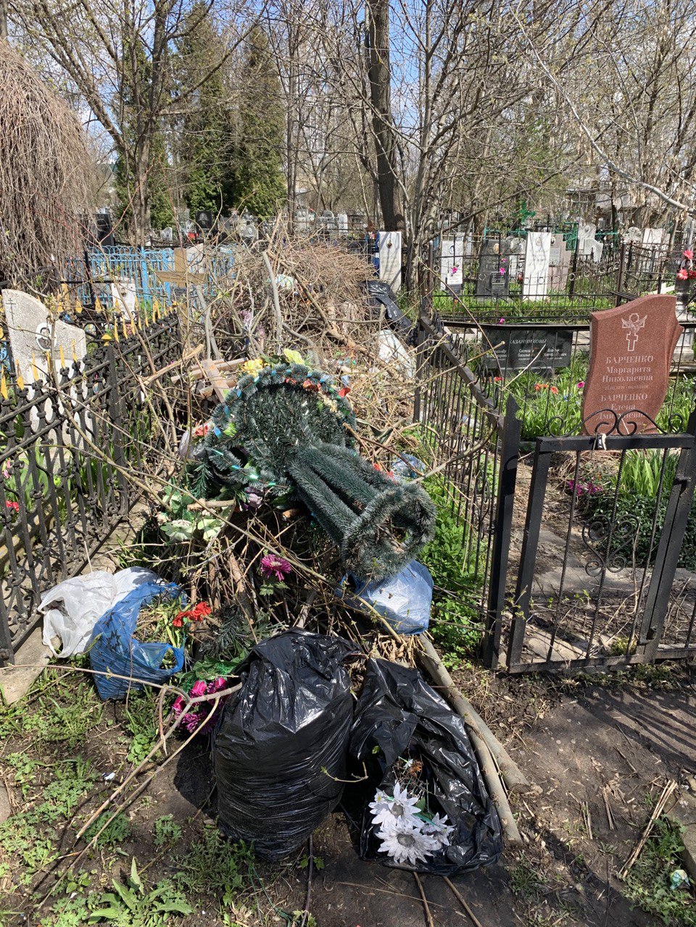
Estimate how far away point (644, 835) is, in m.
2.441
